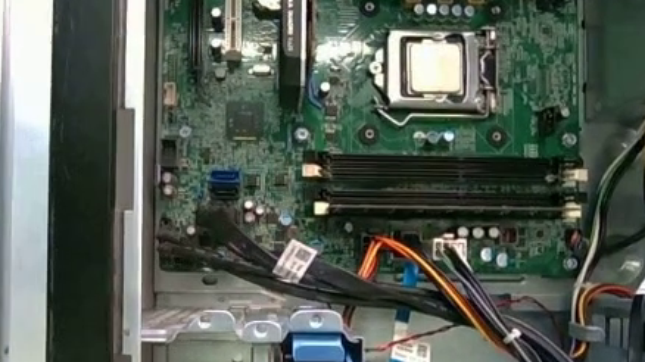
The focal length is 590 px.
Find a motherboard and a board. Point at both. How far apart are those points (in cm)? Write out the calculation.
Motherboard: at (373, 49), depth ≈ 33.8 cm
Board: at (228, 122), depth ≈ 33.3 cm
Offset across the image ≈ 9.4 cm
Depth offset = 33.8 − 33.3 = 0.5 cm
Straight-line distance = √(offset across the image² + depth offset²) = √(9.4² + 0.5²) = 9.4 cm
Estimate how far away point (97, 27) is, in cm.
17.5
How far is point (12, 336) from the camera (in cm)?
34.6
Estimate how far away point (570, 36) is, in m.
0.34
